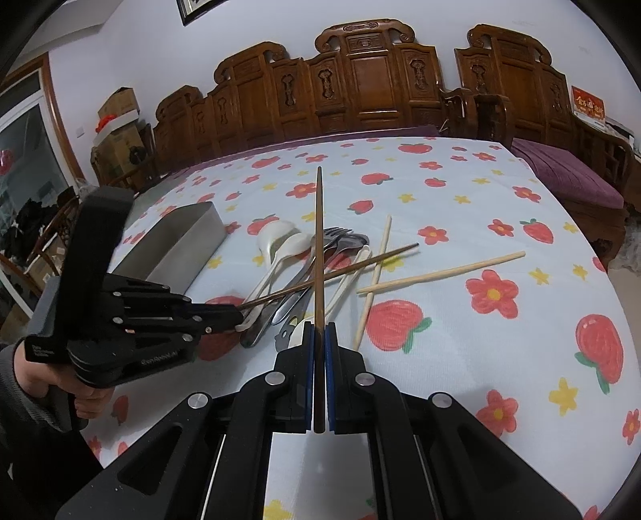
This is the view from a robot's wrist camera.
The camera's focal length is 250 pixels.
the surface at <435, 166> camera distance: 0.39 meters.
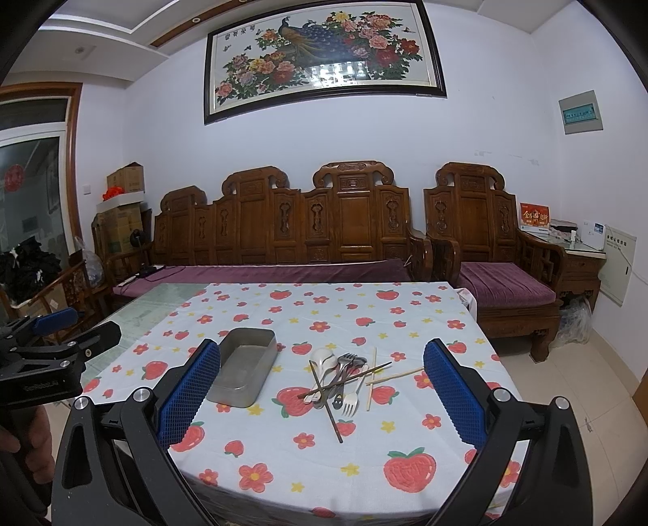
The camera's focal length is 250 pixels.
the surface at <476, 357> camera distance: 0.47 meters.
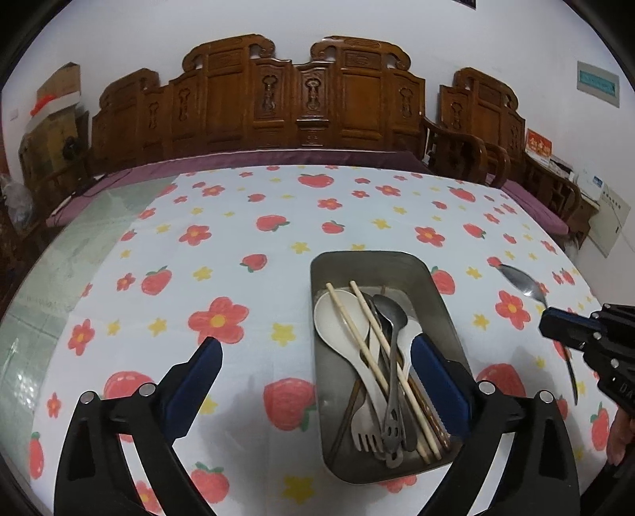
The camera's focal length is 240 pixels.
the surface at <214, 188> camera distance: 0.49 meters.
